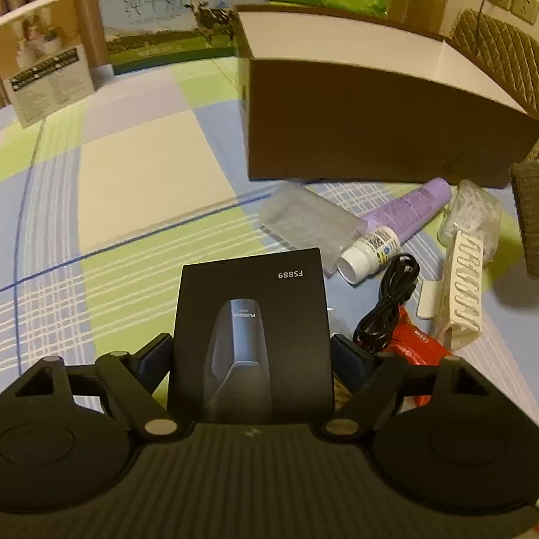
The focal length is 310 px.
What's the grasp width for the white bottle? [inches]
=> ~1.1 in.
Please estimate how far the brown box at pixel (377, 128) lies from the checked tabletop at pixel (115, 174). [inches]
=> ~9.9 in.
